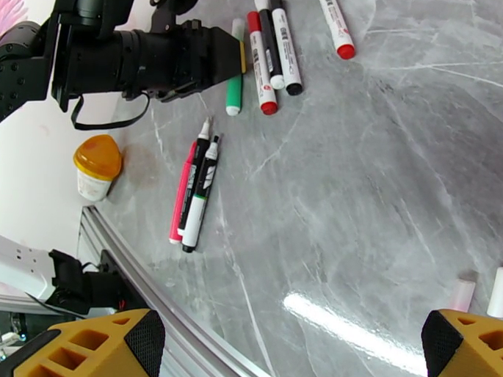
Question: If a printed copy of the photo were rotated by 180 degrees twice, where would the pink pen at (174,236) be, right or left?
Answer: left

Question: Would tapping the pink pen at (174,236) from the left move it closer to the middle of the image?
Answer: yes

